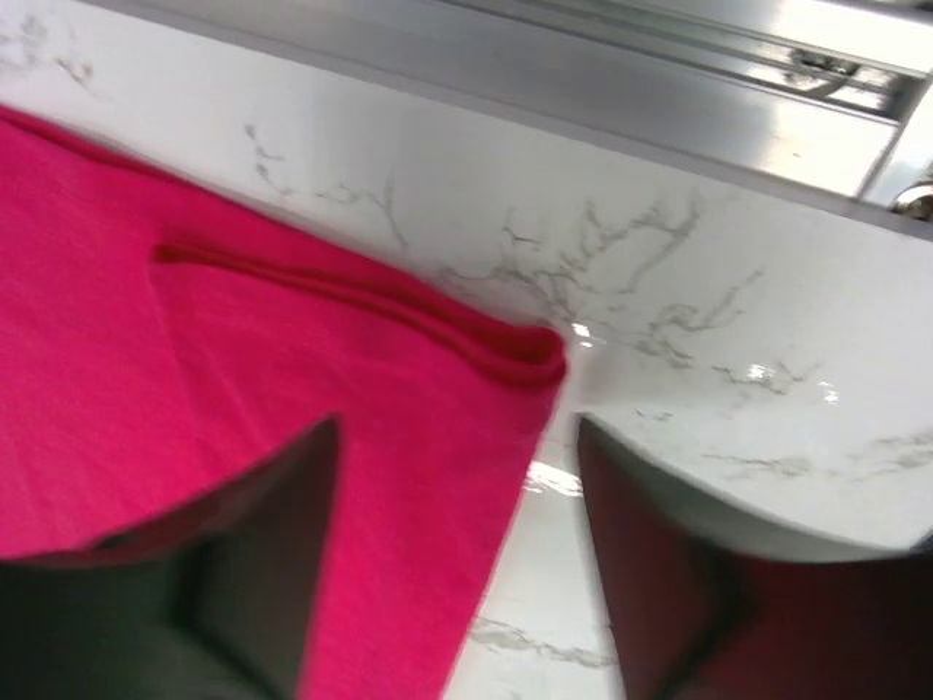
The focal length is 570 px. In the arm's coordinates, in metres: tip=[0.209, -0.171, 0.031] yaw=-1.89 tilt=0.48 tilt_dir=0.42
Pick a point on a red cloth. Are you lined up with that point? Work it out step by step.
Red cloth: pixel (182, 328)
Going straight down, the gripper lands at: (476, 397)
Gap right in the image ≈ -0.105 m
Gap up in the image ≈ 0.005 m
Image right, in the arm's axes = (cos(yaw), sin(yaw)) = (cos(-1.89), sin(-1.89)) = (-0.314, -0.949)
Image up, in the arm's axes = (-sin(yaw), cos(yaw)) = (0.949, -0.314)
Move = gap right × image right + gap up × image up = -0.105 × (-0.314, -0.949) + 0.005 × (0.949, -0.314) = (0.038, 0.098) m
Goal = tip + move = (0.209, -0.171) + (0.038, 0.098) = (0.247, -0.073) m
Length of the move = √(0.038² + 0.098²) = 0.105 m
Lined up (within 0.02 m)? 0.105 ≥ 0.02, so no
